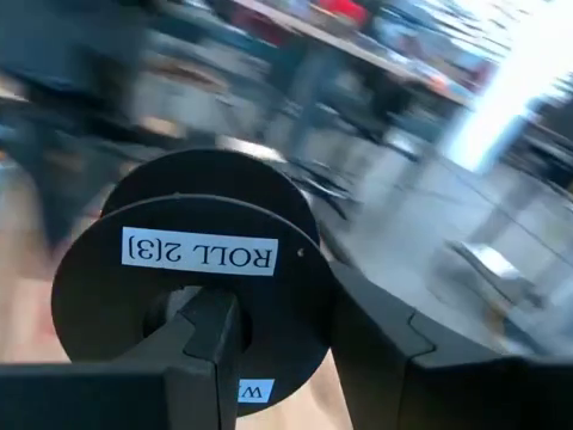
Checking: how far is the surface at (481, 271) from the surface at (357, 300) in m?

Approximately 3.13 m.

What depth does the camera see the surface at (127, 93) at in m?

Approximately 0.21 m.

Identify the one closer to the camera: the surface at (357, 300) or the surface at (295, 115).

The surface at (357, 300).

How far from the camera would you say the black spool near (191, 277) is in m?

Approximately 0.09 m.

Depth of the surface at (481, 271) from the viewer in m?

Approximately 2.88 m.

